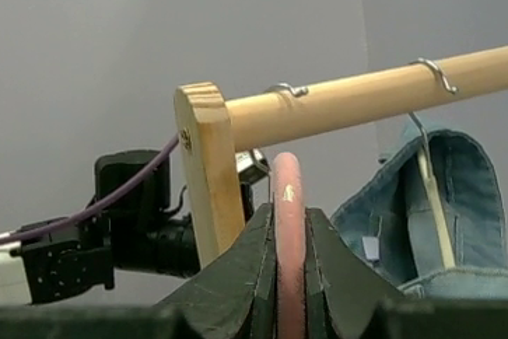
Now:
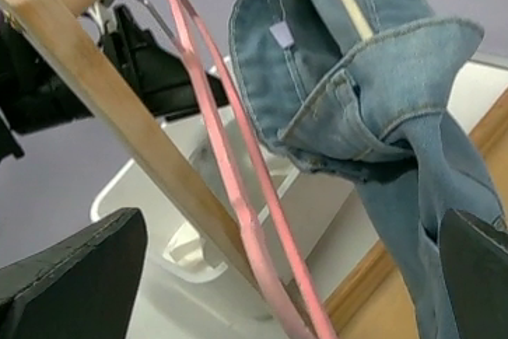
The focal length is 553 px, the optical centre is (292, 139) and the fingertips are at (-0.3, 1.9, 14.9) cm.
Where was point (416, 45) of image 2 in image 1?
[493, 289]
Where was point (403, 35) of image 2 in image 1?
[483, 276]
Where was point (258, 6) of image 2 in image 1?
[360, 215]
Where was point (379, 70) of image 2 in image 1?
[453, 295]
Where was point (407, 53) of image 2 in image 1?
[483, 292]
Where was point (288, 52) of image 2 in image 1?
[371, 264]
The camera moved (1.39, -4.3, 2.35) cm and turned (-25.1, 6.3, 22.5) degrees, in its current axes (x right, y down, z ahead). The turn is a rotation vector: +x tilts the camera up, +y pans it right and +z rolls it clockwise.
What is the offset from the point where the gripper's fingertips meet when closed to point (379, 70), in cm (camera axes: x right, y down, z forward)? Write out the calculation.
Same point in image 1: (453, 295)
Lens distortion: small
Without the rotation = (453, 295) rotated by (25.1, -6.3, -22.5) degrees = (388, -7)
Shift in y = -7 - 70 = -77 px
Pixels from centre = -7 - 139 = -146 px
Depth = (focal length * move down - pixels from centre * move ahead) / shift = (553 * (-4.3) - (-146) * 2.35) / (-77) = (-2377.9 - (-343.1)) / (-77) = -2034.8 / (-77) = 26.4 cm
Right of the camera = (x - centre x) * depth / focal length = (379 - 292) * 26.4 / 553 = 4.2 cm
Down from the camera = (y - centre y) * depth / focal length = (70 - 139) * 26.4 / 553 = -3.3 cm
Offset = (right, down, depth) - fingertips = (4.2, -3.3, 26.4) - (-0.3, 1.9, 14.9) = (4.5, -5.2, 11.5) cm
Between the fingers? no
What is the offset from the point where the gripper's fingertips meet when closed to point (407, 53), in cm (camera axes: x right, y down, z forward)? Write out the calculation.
Same point in image 1: (483, 292)
Lens distortion: small
Without the rotation = (483, 292) rotated by (25.1, -6.3, -22.5) degrees = (414, -21)
Shift in y = -21 - 53 = -74 px
Pixels from centre = -21 - 139 = -160 px
Depth = (focal length * move down - pixels from centre * move ahead) / shift = (553 * (-4.3) - (-160) * 2.35) / (-74) = (-2377.9 - (-376)) / (-74) = -2001.9 / (-74) = 27.1 cm
Right of the camera = (x - centre x) * depth / focal length = (407 - 292) * 27.1 / 553 = 5.6 cm
Down from the camera = (y - centre y) * depth / focal length = (53 - 139) * 27.1 / 553 = -4.2 cm
Offset = (right, down, depth) - fingertips = (5.6, -4.2, 27.1) - (-0.3, 1.9, 14.9) = (5.9, -6.1, 12.2) cm
Between the fingers? no
